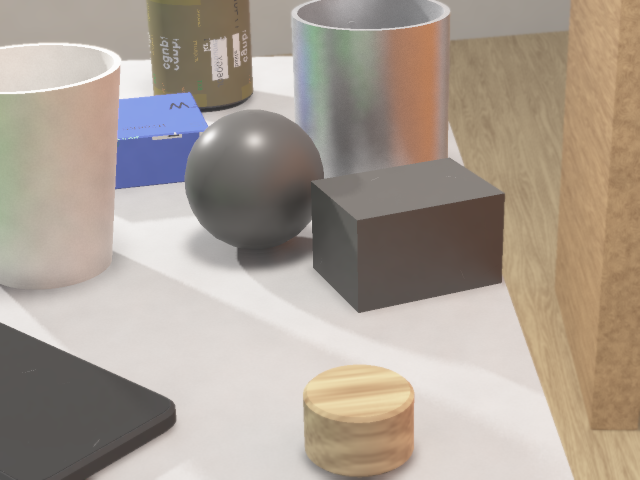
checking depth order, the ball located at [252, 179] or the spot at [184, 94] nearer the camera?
the ball located at [252, 179]
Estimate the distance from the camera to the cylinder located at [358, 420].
16.5 inches
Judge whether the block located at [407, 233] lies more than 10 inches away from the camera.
yes
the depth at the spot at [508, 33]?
170.0 inches
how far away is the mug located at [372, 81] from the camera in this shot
24.5 inches
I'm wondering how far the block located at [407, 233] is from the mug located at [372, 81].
4.5 inches
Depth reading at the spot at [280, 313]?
21.4 inches
